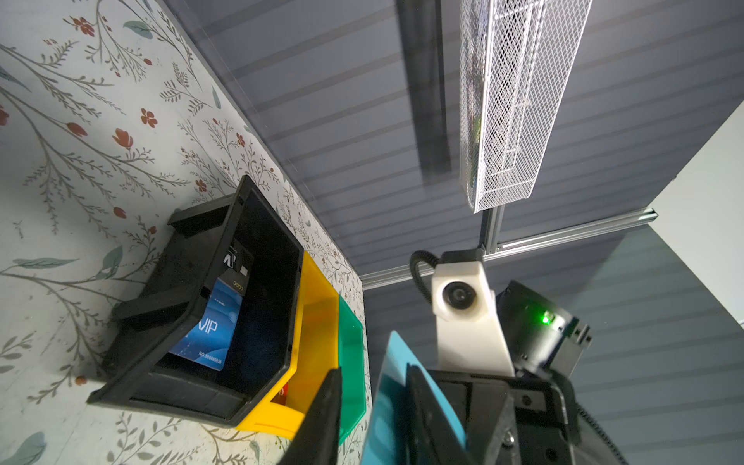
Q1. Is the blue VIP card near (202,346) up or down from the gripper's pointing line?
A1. down

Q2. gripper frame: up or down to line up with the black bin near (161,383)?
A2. down

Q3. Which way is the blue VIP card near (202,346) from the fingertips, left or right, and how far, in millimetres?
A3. left 149 mm

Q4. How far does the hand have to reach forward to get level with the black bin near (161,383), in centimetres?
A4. 5.0 cm

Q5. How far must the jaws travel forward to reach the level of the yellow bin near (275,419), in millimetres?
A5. 98 mm

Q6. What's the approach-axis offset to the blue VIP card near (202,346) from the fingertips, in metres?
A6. 0.101 m

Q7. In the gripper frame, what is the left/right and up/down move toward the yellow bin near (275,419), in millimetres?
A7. left 100 mm; down 198 mm

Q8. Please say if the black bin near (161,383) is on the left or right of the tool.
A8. left

